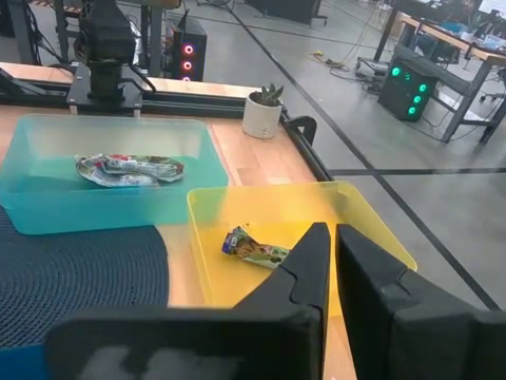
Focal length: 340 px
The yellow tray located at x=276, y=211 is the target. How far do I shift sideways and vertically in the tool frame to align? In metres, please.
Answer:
It's 0.040 metres to the left and 0.160 metres down in the gripper's frame.
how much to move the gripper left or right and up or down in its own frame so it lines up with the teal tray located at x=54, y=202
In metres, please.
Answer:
The alignment correction needed for the teal tray located at x=54, y=202 in the gripper's own frame is 0.281 metres to the left and 0.092 metres down.
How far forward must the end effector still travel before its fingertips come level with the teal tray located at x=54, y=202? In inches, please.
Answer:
Something like 9.8 inches.
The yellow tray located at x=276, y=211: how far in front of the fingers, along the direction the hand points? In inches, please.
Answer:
Close to 14.8 inches.
